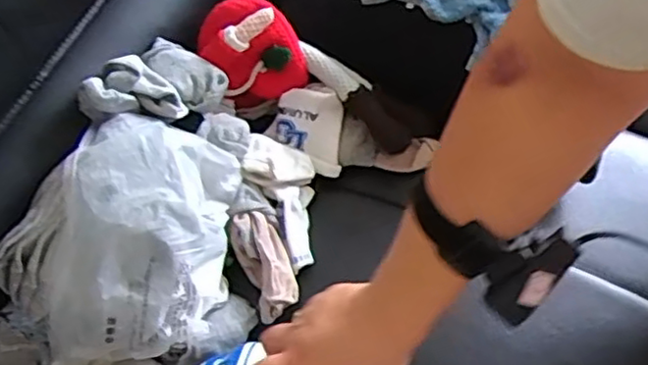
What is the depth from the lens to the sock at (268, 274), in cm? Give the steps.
Edge pixels: (241, 212), (279, 317)
True size across the line of sight ≈ 10.6 cm
Size in the image = √((279 − 241)² + (317 − 212)²) = 112 px
Focal length ≈ 670 px
Distance = focal length × true size / size in the image = 670 × 10.6 / 112 = 63.4 cm
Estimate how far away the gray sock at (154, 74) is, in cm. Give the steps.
Edge pixels: (77, 98), (227, 77)
True size across the line of sight ≈ 14.7 cm
Size in the image = √((227 − 77)² + (98 − 77)²) = 151 px
Distance = focal length × true size / size in the image = 670 × 14.7 / 151 = 65.2 cm
